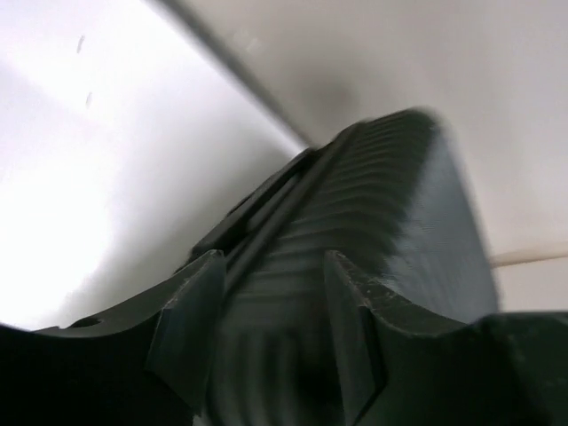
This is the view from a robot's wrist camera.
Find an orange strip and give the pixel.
not in the image
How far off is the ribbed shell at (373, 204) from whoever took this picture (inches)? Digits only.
9.8
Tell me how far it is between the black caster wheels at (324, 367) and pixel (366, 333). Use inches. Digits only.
not visible
